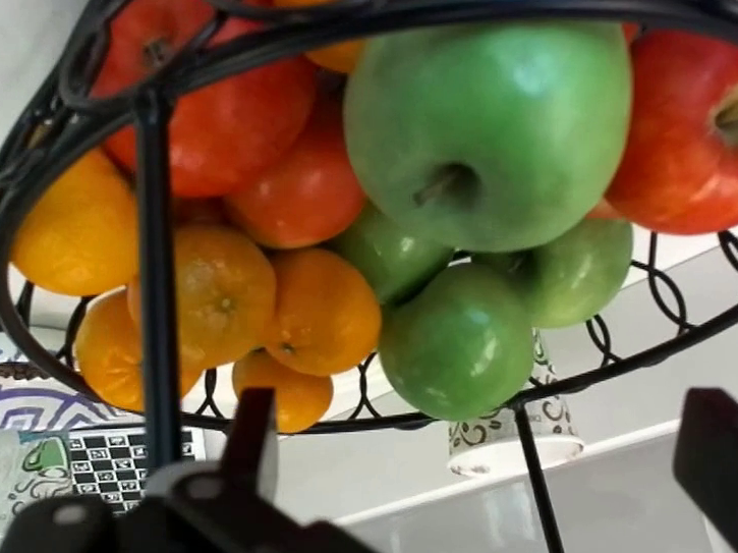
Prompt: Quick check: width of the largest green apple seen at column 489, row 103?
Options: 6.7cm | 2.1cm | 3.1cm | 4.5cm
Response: 6.7cm

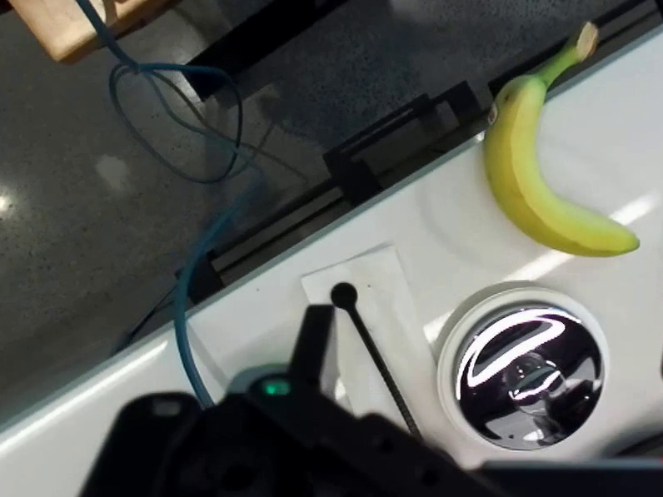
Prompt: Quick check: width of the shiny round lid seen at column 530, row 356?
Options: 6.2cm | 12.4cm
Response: 12.4cm

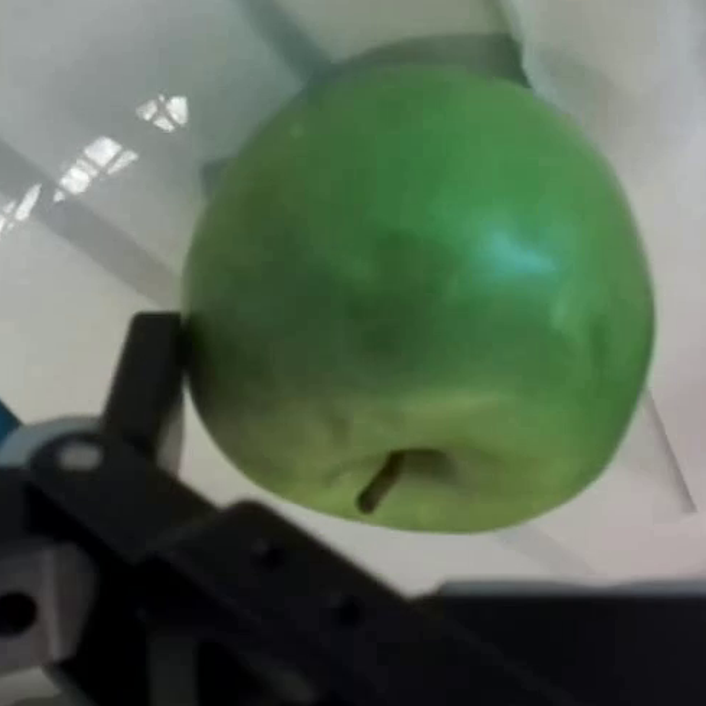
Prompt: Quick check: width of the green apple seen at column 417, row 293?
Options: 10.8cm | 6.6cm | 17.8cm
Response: 6.6cm

